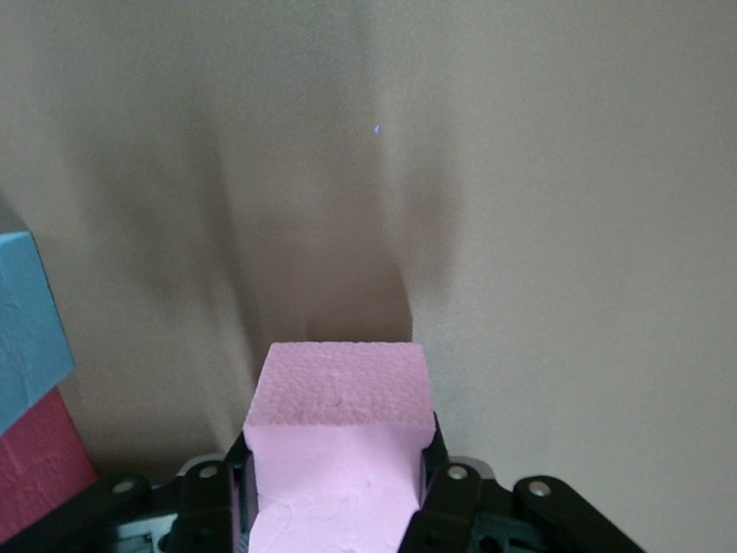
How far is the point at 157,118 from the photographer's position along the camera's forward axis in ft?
0.51

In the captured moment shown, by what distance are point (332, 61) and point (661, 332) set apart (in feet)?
0.58

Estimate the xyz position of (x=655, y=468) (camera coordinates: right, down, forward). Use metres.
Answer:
(0.142, 0.094, 0.222)

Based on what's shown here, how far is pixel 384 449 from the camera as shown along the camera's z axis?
13.0 centimetres

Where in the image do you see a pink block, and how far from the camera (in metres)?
(336, 433), 0.126 metres

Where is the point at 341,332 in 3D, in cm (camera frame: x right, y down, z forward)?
(-1.3, 2.1, 18.7)

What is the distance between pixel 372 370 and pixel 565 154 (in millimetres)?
108

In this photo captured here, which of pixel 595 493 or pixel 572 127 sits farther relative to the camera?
pixel 595 493

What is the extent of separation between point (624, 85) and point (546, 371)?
11.9cm

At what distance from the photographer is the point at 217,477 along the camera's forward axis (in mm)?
113

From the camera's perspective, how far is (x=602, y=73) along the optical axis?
159 mm

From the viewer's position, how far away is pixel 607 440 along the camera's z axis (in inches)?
8.44

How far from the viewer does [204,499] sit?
0.331 feet

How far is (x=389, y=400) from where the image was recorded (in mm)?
136

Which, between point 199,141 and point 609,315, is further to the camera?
point 609,315

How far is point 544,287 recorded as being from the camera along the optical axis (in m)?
0.19

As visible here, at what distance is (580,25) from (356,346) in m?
0.14

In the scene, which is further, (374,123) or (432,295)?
(432,295)
